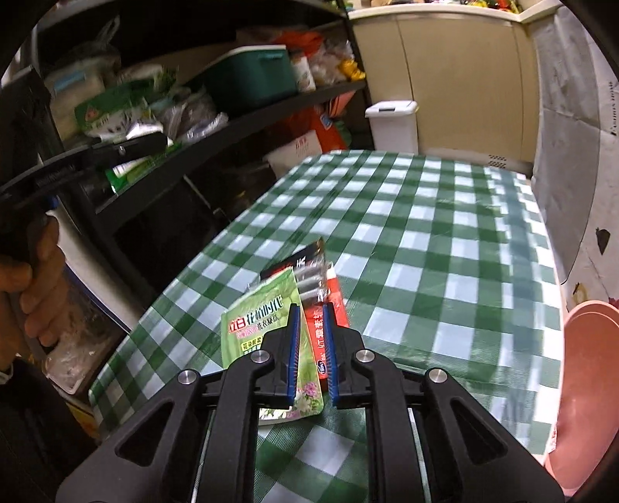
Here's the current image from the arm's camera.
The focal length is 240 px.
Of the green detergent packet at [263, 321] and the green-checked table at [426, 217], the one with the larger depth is the green-checked table.
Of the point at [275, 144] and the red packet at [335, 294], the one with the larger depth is the point at [275, 144].
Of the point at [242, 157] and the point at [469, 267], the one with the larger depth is the point at [242, 157].
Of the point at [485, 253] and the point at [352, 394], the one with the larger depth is the point at [485, 253].
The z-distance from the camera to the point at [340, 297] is twenty centimetres.
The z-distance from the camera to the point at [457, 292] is nineteen centimetres.
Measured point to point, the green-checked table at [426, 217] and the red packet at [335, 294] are eighteen centimetres apart.
